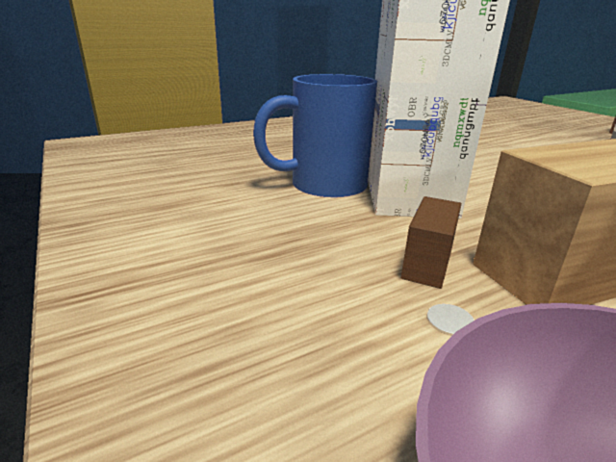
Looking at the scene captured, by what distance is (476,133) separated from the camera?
0.283m

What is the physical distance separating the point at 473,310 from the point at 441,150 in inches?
4.91

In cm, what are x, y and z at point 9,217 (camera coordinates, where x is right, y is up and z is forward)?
(-154.1, 7.2, 208.9)

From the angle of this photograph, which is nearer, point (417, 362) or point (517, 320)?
point (517, 320)

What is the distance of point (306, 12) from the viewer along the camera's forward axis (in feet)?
7.534

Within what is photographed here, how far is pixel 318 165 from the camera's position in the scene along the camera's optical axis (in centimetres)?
33.5

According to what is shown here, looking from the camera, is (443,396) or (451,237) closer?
(443,396)

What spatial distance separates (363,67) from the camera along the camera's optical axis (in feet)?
8.036

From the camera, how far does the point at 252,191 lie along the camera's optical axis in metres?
0.356

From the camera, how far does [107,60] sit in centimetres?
94.2

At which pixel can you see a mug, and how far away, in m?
[324,133], 0.322 m

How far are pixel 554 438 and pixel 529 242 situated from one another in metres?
0.099

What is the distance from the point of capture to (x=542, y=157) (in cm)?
20.9

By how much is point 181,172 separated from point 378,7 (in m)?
2.323

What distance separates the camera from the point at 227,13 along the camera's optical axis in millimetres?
2283

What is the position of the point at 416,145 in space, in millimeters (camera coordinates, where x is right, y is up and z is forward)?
(77, 61, 289)

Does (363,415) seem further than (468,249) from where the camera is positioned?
No

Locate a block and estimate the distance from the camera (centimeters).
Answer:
(430,242), 22.1 centimeters

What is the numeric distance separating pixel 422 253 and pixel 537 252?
57mm
